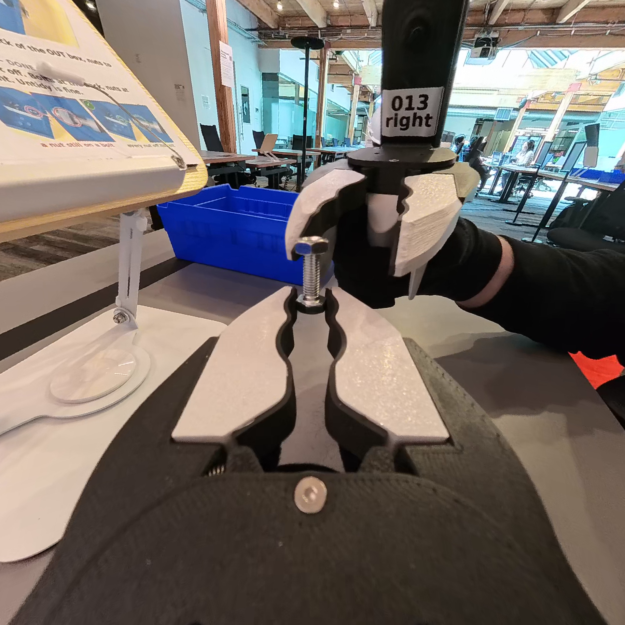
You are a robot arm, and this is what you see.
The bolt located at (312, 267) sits 0.114 meters from the camera.
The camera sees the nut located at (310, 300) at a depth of 0.122 meters.
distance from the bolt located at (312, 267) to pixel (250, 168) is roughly 3.323 meters
